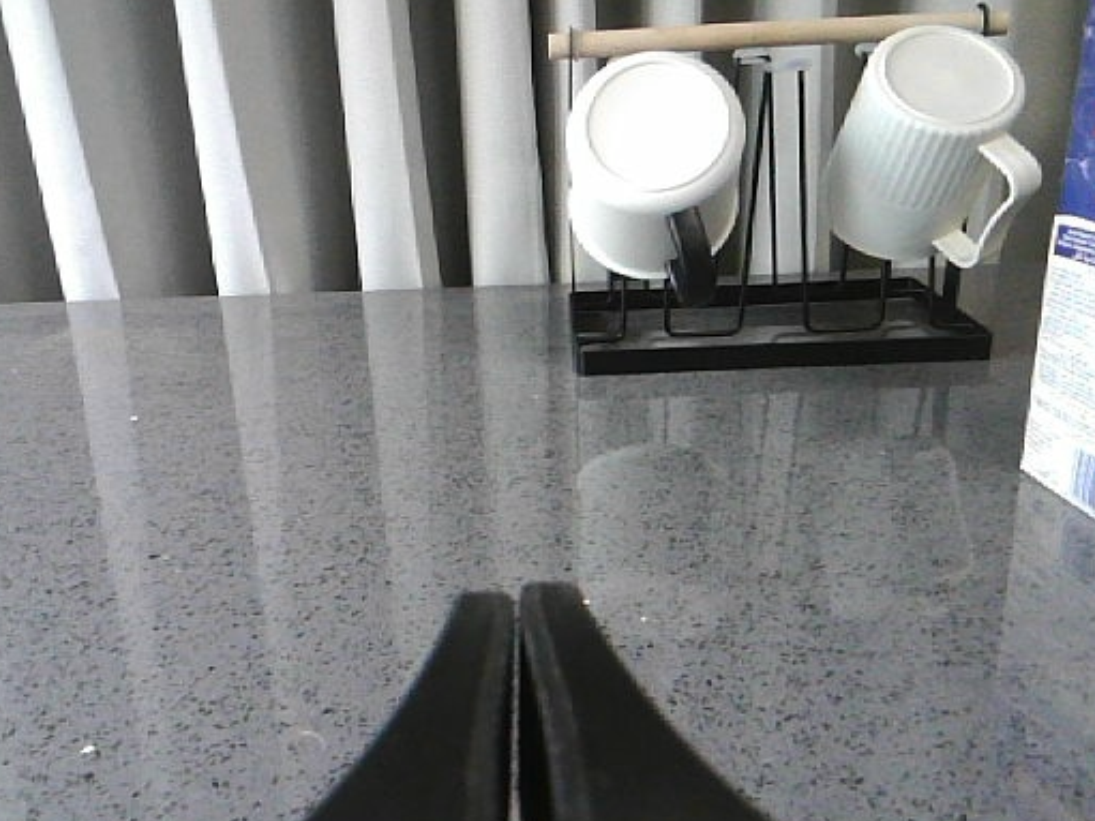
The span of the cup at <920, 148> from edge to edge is 9.7 cm.
